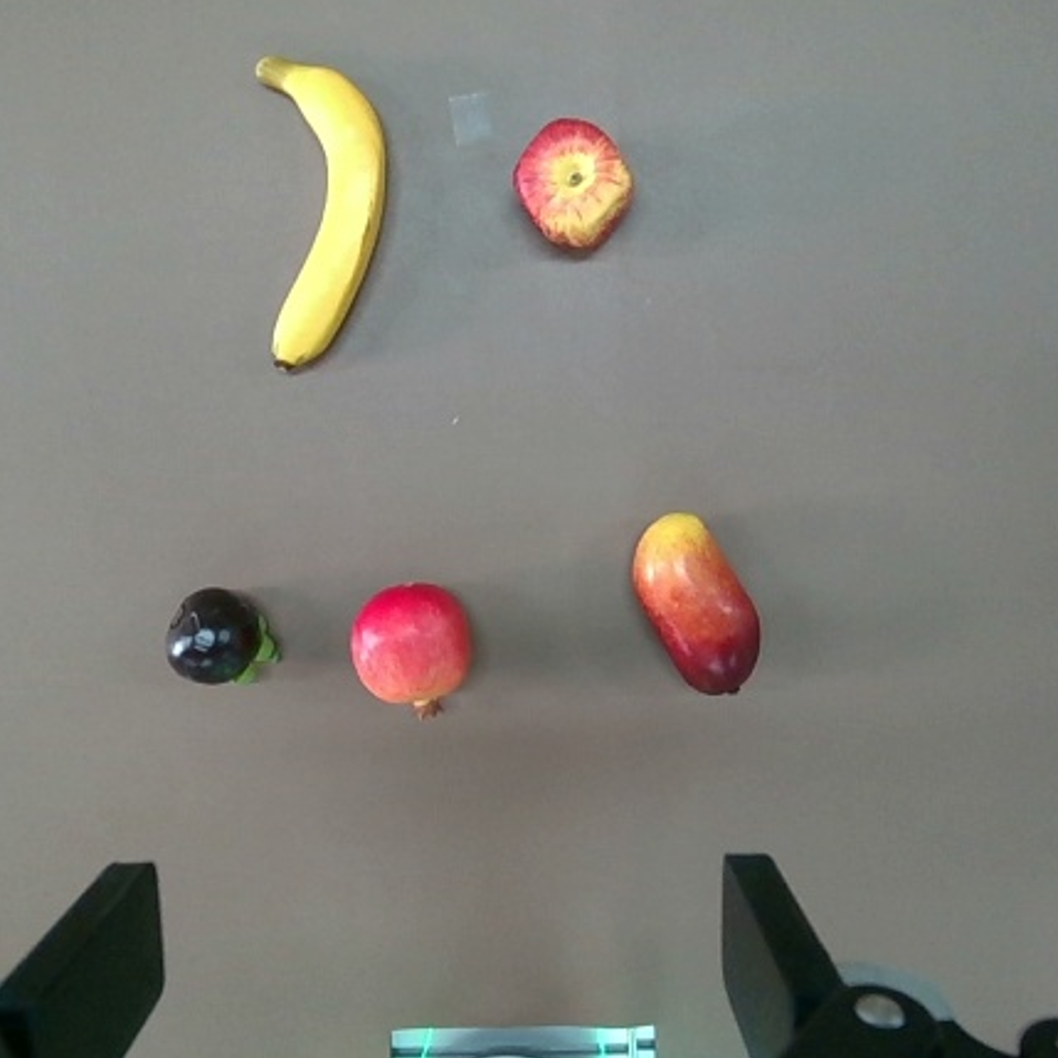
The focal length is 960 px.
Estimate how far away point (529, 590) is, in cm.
64.9
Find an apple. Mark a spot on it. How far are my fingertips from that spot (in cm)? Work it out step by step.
Where the fingertips would meet: pixel (448, 880), depth ≈ 16.4 cm
Apple: pixel (568, 176), depth ≈ 55.4 cm
Ahead = object depth − fingertip depth = 55.4 − 16.4 = 39.0 cm
Right of the fingertips ≈ 4.5 cm
Down from the fingertips ≈ -26.1 cm
Total distance = √(ahead² + right² + down²) = √(39.0² + 4.5² + (-26.1)²) = 47.1 cm
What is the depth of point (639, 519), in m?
0.638
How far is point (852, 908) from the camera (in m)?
0.678
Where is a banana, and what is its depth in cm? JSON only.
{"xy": [334, 107], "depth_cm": 57.8}
